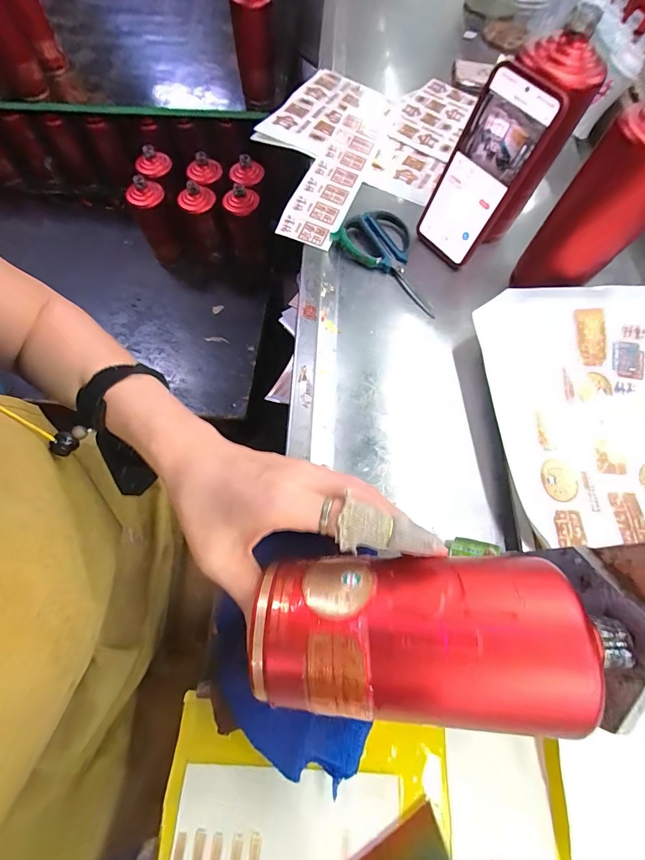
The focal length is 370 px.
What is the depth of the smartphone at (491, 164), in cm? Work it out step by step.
Edges: (537, 78), (431, 249)
Physical span across the line of sight ≈ 21.7 cm
Span in the image = √((537 − 431)² + (249 − 78)²) = 201 px
Depth = focal length × physical span / span in the image = 370 × 21.7 / 201 = 39.9 cm
